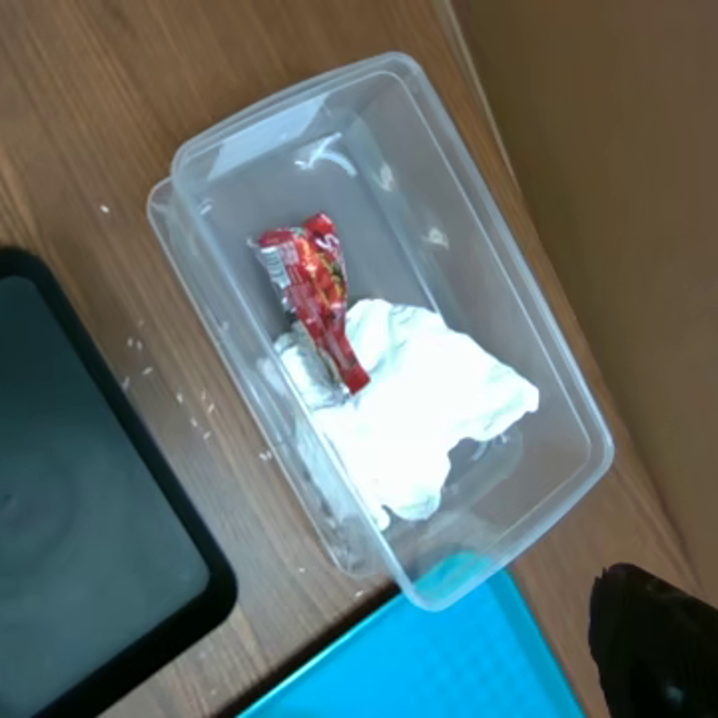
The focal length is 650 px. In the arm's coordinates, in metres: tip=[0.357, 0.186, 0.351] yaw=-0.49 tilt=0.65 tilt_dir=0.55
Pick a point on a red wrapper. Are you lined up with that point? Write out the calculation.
Red wrapper: at (304, 260)
Going straight down, the gripper lands at: (89, 460)
Error right in the picture ≈ 0.140 m
Error up in the picture ≈ 0.141 m
Picture right, in the arm's axes = (cos(yaw), sin(yaw)) = (cos(-0.49), sin(-0.49)) = (0.882, -0.471)
Picture up, in the arm's axes = (-sin(yaw), cos(yaw)) = (0.471, 0.882)
Move = error right × picture right + error up × picture up = 0.140 × (0.882, -0.471) + 0.141 × (0.471, 0.882) = (0.190, 0.058) m
Target = tip + move = (0.357, 0.186) + (0.190, 0.058) = (0.547, 0.244) m
Distance to move = √(0.190² + 0.058²) = 0.199 m
Lined up (within 0.02 m)? 0.199 ≥ 0.02, so no
